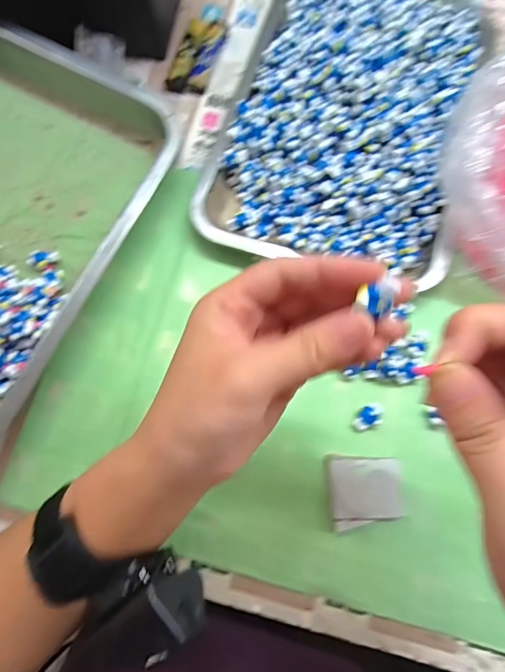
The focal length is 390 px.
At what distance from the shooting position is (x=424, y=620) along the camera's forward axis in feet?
0.84

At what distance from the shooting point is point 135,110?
1.063 ft

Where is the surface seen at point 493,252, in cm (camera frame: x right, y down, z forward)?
(17.2, -6.0, 27.7)

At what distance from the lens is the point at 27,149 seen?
1.149 ft

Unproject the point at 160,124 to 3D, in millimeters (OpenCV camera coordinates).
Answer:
(-76, -176, 322)

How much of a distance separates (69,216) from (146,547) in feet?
0.90

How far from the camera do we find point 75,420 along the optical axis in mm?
307

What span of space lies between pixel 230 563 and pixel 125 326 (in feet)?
0.64

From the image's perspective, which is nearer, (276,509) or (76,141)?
(276,509)

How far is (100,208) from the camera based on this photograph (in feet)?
1.12

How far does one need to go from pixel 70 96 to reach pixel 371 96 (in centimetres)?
26.0

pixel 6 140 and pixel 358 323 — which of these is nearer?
pixel 358 323

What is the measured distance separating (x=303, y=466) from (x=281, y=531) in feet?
0.16

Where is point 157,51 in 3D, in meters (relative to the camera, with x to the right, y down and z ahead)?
(-0.092, -0.275, 0.375)

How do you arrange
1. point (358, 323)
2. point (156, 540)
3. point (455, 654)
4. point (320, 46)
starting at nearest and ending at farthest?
1. point (358, 323)
2. point (156, 540)
3. point (455, 654)
4. point (320, 46)

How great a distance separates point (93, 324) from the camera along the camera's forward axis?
299 mm

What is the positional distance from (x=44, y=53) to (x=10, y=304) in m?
0.21

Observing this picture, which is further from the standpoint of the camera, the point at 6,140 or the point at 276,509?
the point at 6,140

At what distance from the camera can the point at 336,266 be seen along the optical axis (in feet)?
0.52

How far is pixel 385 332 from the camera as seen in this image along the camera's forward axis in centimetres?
16.0

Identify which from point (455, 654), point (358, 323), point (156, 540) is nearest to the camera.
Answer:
point (358, 323)

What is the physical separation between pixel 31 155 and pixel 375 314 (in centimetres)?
34.9

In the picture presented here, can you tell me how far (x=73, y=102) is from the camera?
34.8 cm
